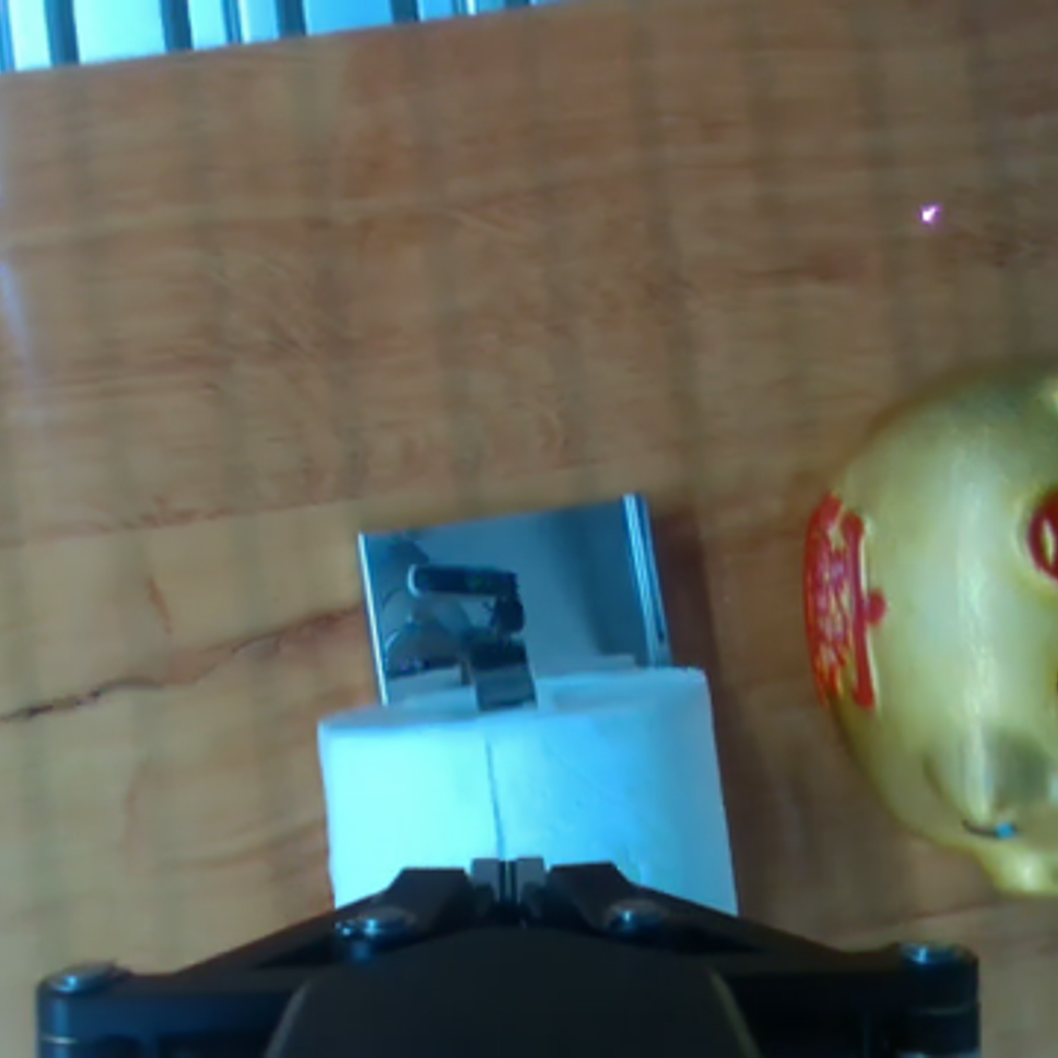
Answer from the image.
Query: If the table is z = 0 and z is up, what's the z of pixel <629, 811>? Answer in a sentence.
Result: Relative to the table, the height of pixel <629, 811> is 10.5 cm.
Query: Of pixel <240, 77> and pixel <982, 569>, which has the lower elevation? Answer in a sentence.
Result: The one that's lower is pixel <240, 77>.
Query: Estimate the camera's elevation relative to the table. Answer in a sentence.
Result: The camera is 45.9 cm above the table.
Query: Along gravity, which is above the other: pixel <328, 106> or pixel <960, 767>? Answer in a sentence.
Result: Of pixel <328, 106> and pixel <960, 767>, pixel <960, 767> is higher.
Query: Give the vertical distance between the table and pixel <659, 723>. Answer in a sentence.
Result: Measured up from the table, pixel <659, 723> is at 9.5 cm.
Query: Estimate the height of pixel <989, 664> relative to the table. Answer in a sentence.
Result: Relative to the table, the height of pixel <989, 664> is 11.1 cm.
